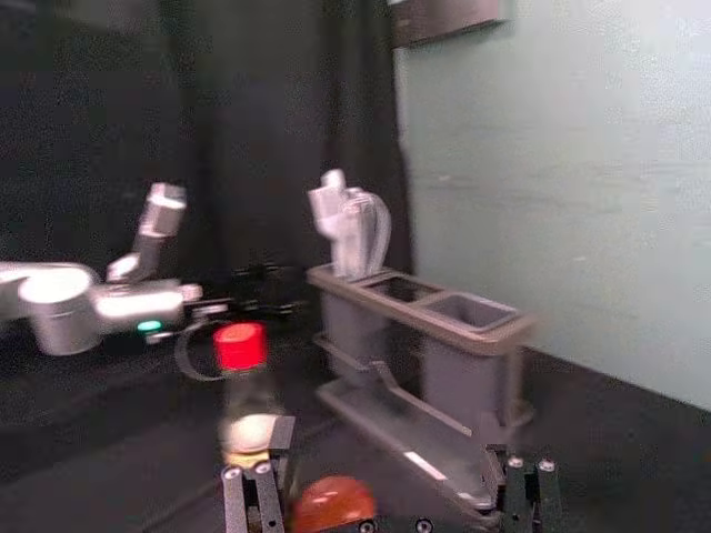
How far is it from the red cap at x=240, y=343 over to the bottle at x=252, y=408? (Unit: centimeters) They're about 5.6 cm apart.
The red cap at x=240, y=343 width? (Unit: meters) roughly 0.034 m
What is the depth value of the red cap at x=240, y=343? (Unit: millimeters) 302 mm or so.
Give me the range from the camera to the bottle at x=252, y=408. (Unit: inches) About 12.8 in.
